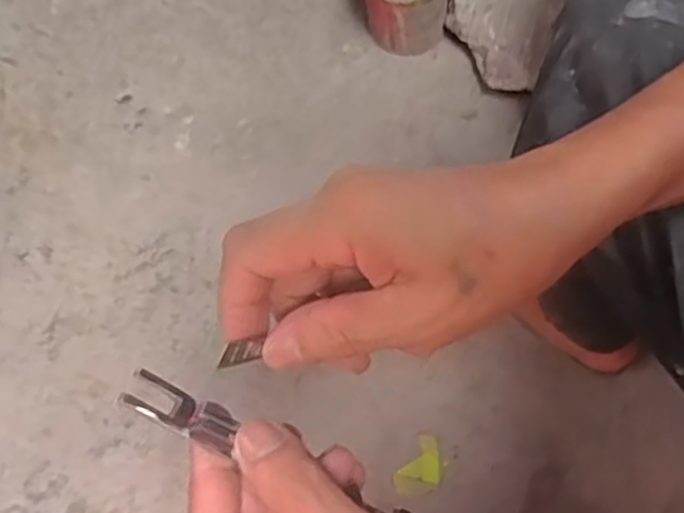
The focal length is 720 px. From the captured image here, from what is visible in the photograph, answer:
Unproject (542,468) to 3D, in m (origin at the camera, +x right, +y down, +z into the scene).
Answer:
(0.217, 0.228, 0.748)

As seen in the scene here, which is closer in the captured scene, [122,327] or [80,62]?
[122,327]

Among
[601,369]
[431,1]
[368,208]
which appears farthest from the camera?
[431,1]

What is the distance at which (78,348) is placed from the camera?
0.849 metres

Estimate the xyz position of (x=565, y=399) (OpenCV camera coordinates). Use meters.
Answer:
(0.243, 0.154, 0.752)

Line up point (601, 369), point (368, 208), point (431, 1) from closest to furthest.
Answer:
point (368, 208) < point (601, 369) < point (431, 1)

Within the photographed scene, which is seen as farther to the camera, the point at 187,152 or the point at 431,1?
the point at 187,152

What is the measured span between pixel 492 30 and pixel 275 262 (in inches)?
26.14

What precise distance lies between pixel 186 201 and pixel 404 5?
34.2 cm

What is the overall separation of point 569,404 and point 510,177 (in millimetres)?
557

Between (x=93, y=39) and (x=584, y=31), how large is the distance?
0.734 m

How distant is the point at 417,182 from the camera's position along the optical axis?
0.836ft

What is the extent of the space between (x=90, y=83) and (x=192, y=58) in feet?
0.421

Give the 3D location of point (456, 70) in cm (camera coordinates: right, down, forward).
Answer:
(14.4, -22.9, 89.0)

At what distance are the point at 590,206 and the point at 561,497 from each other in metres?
0.573

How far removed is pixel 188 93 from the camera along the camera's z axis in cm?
91.8

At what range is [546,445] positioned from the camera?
2.465 ft

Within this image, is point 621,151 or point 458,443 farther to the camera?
point 458,443

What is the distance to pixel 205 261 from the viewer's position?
868mm

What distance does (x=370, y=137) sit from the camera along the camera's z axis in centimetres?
89.6

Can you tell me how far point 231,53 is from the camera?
3.044ft

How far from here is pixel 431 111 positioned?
885mm

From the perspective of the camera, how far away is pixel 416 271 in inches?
9.83
